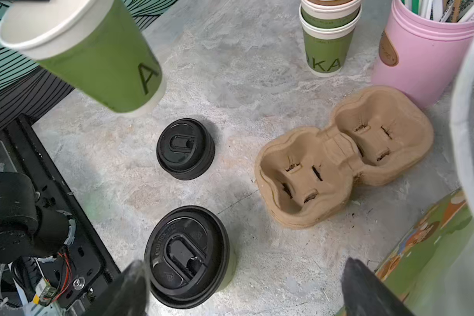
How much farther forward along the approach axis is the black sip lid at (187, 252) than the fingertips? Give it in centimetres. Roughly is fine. around 11 cm
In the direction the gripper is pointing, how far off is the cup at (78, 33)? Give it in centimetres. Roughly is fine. around 12 cm
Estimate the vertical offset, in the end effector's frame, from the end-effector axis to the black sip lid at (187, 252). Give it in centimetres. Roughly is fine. 13 cm down
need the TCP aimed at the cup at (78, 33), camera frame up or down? up
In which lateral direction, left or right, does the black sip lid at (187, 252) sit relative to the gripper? left
